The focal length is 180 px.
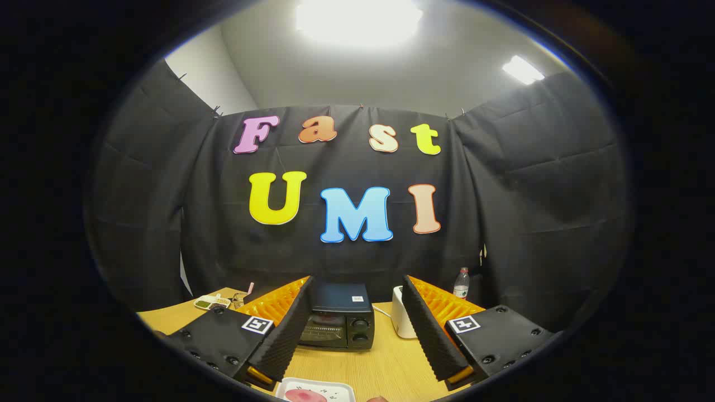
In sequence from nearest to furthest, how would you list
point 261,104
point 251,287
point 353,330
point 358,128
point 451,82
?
point 353,330 < point 251,287 < point 358,128 < point 451,82 < point 261,104

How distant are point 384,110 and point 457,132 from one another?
562 millimetres

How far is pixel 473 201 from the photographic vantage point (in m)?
0.91

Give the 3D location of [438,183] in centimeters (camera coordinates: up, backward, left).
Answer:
(16.3, -99.4, -44.2)

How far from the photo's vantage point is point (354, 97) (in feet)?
6.88

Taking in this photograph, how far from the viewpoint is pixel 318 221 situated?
0.87 m

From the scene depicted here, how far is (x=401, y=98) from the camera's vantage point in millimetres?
2024

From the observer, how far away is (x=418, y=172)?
3.294 feet

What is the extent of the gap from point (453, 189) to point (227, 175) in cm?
135.5

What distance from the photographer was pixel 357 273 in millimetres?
819

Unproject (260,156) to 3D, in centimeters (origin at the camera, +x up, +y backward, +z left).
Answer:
(35.8, -94.2, 61.5)

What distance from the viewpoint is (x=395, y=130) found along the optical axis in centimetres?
109.0

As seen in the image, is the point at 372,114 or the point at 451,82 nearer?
the point at 372,114

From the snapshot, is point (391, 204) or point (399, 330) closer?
point (399, 330)

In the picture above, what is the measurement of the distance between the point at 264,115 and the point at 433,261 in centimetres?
156.4

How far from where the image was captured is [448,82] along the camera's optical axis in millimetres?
1665

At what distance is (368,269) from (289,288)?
30.16 inches

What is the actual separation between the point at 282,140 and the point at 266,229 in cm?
62.1

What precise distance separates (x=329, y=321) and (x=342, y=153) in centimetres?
92.7

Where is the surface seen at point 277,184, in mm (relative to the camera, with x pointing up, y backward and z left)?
(146, -901, 450)

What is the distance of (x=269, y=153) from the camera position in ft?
3.14

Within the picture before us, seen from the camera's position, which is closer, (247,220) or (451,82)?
(247,220)

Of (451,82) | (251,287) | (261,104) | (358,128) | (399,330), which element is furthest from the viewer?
(261,104)
